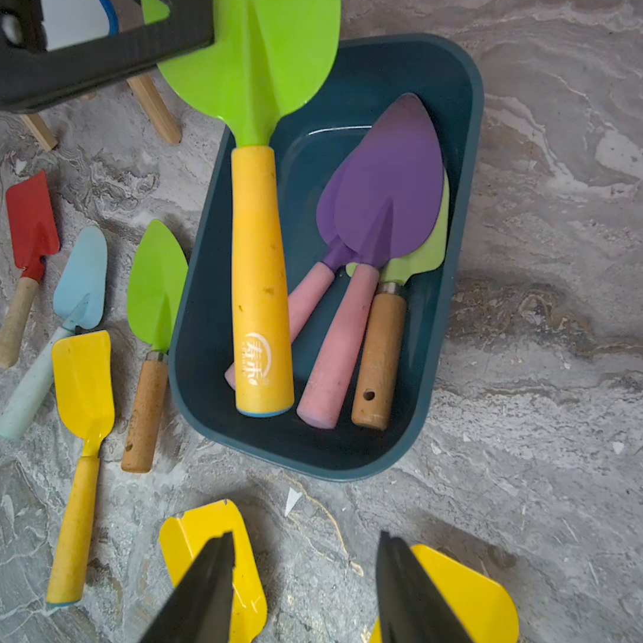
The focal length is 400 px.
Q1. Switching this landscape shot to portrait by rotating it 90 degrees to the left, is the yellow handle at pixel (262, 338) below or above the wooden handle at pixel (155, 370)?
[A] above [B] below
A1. A

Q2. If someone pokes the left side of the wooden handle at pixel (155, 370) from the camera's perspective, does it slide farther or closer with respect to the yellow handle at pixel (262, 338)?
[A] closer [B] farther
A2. A

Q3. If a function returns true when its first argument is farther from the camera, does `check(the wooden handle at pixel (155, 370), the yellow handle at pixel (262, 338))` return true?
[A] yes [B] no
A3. A

